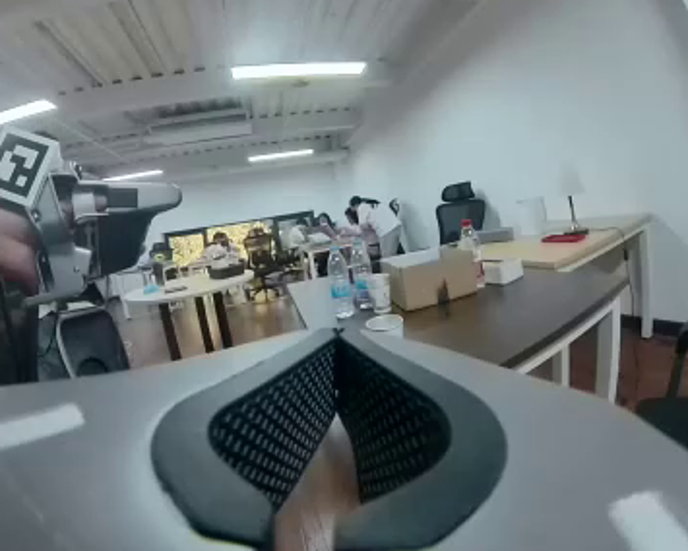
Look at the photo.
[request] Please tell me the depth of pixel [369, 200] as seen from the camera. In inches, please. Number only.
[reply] 138.8
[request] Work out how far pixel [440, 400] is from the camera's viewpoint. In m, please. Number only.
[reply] 0.073
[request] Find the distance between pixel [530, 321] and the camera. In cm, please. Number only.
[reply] 58.5
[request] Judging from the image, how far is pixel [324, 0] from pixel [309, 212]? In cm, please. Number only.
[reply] 345.0
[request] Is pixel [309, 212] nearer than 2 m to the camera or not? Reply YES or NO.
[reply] NO
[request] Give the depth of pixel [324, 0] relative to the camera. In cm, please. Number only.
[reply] 168.9
